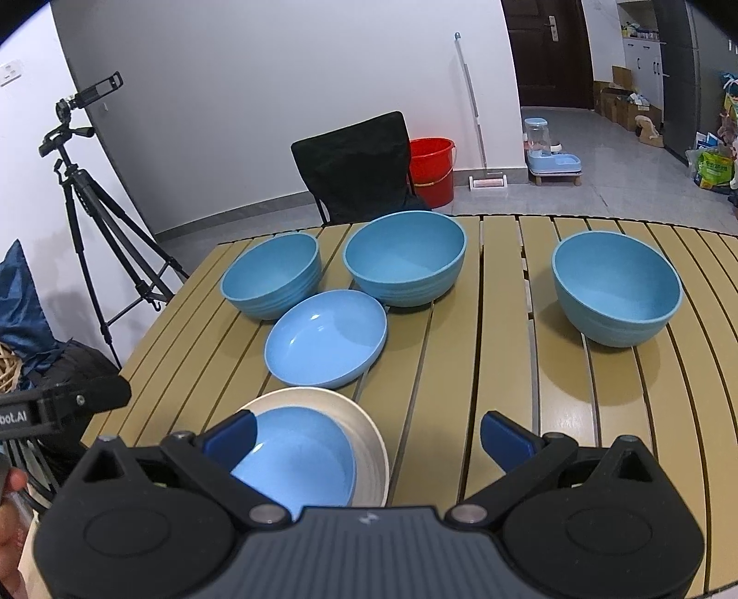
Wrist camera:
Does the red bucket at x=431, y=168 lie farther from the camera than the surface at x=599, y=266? Yes
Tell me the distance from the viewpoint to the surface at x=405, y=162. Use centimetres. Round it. About 98 centimetres
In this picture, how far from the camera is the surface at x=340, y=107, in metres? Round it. About 1.51 metres
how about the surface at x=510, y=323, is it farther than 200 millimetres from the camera Yes
